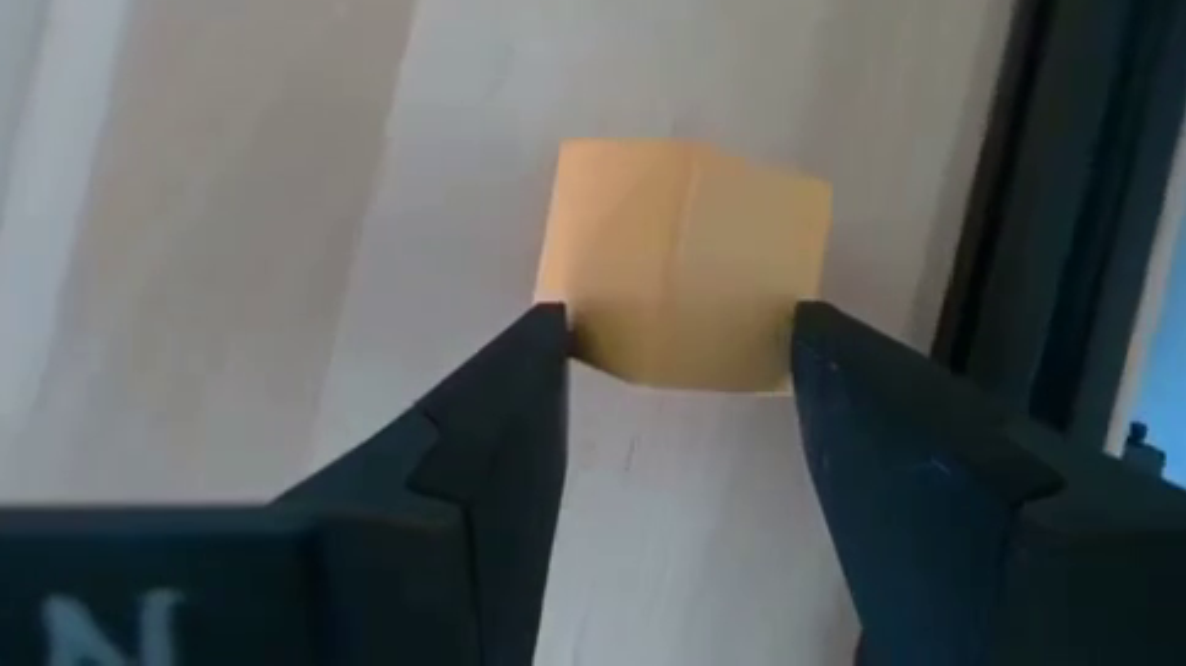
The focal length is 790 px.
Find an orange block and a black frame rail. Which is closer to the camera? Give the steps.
Orange block: pixel (687, 263), depth: about 10.1 cm
Black frame rail: pixel (1064, 104), depth: about 12.3 cm
Comparison: 10.1 < 12.3
Answer: orange block
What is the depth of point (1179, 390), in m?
0.131
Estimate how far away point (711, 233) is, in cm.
10.3
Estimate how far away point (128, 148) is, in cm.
12.9
